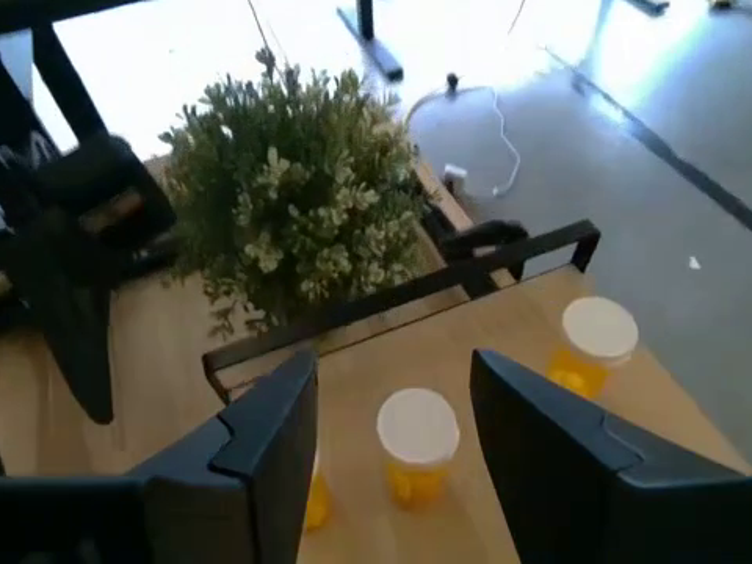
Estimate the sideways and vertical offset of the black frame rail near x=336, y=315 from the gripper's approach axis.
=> 1.9 cm left; 3.9 cm down
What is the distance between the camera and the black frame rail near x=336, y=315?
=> 23.0 cm
